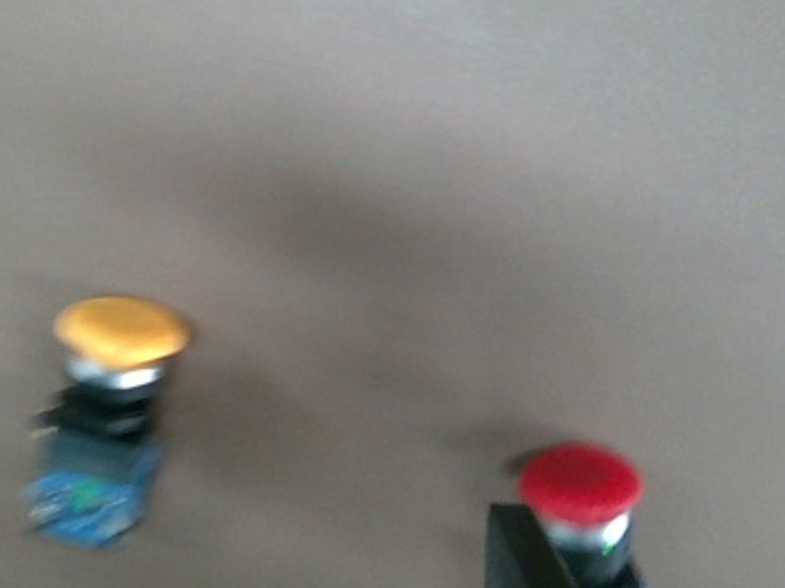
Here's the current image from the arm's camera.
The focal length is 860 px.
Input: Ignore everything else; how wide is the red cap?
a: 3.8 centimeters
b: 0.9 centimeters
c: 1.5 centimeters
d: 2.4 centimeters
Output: a
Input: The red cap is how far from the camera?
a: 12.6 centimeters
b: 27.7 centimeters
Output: b
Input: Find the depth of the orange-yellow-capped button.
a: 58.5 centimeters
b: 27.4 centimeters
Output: b
